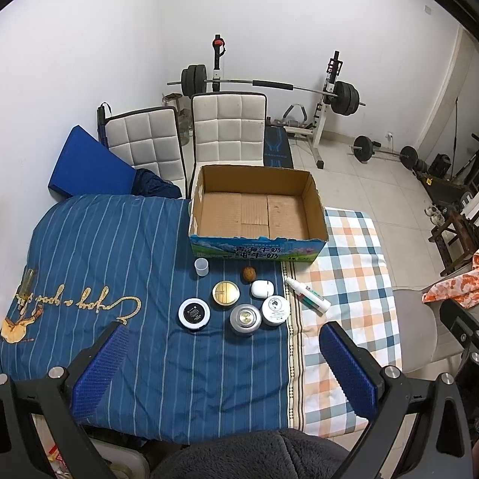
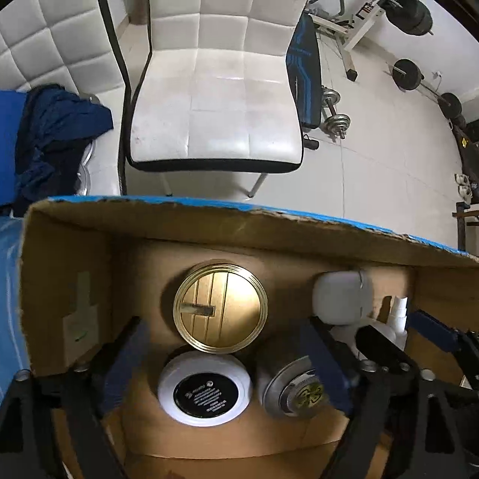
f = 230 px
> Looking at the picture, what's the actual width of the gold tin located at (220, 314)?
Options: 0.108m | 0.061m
0.061m
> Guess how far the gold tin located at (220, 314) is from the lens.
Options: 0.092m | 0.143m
0.143m
